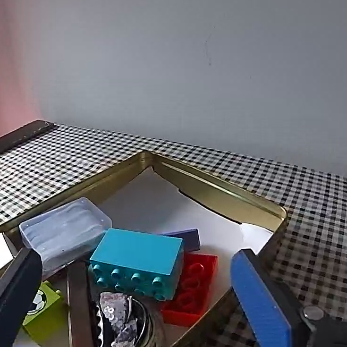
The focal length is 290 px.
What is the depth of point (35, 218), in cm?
26.6
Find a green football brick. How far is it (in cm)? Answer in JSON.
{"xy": [42, 310], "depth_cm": 18.8}
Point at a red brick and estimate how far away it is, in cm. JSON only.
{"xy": [191, 288], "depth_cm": 20.4}
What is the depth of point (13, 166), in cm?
47.4
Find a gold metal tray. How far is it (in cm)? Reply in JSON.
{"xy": [203, 326], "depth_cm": 16.8}
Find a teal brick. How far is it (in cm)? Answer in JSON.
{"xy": [137, 267], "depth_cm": 19.1}
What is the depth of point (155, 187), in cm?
34.1
